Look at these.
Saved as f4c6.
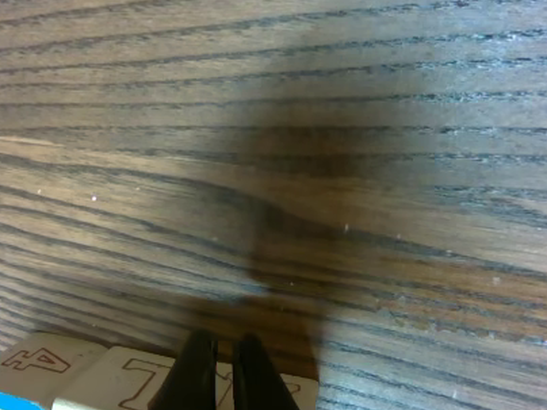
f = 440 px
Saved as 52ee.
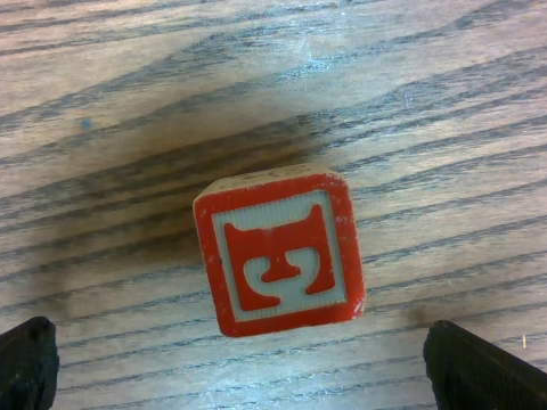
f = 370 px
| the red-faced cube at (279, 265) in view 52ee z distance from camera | 7.2 cm. |
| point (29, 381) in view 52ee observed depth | 7.7 cm. |
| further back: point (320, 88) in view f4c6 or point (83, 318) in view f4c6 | Point (83, 318) in view f4c6. |
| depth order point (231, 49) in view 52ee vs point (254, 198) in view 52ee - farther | Point (231, 49) in view 52ee. |
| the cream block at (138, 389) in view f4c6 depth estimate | 10.9 cm. |
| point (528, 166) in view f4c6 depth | 10.2 cm. |
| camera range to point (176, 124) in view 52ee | 9.7 cm. |
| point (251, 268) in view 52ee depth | 7.2 cm. |
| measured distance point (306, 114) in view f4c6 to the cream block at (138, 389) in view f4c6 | 8.1 cm. |
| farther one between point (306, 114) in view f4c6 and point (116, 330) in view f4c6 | Point (116, 330) in view f4c6. |
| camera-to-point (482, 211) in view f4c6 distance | 10.5 cm. |
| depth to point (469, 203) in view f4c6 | 10.5 cm. |
